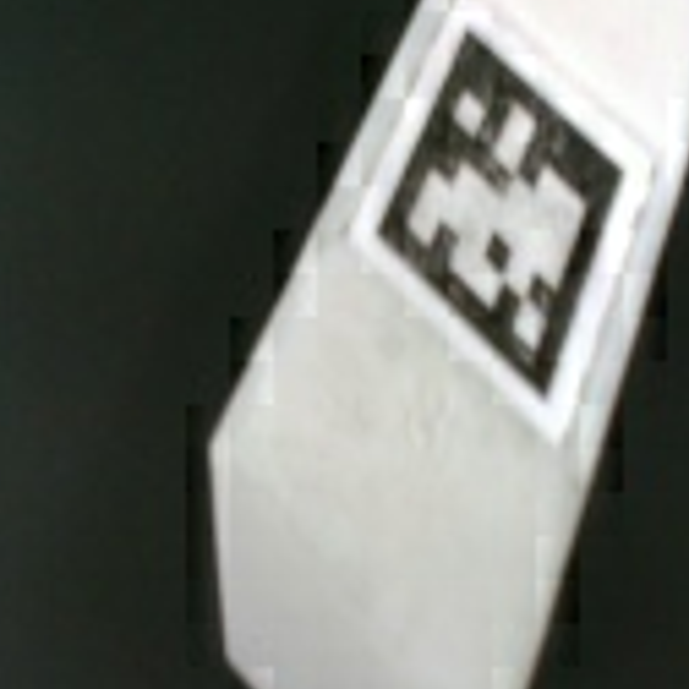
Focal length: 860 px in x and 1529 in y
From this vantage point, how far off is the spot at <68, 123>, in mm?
Roughly 129 mm
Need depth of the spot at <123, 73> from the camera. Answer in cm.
Roughly 13.2 cm
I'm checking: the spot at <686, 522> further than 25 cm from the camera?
No
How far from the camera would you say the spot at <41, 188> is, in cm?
Roughly 12.5 cm
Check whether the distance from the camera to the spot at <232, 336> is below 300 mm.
Yes
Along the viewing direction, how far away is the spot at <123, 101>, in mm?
Roughly 130 mm
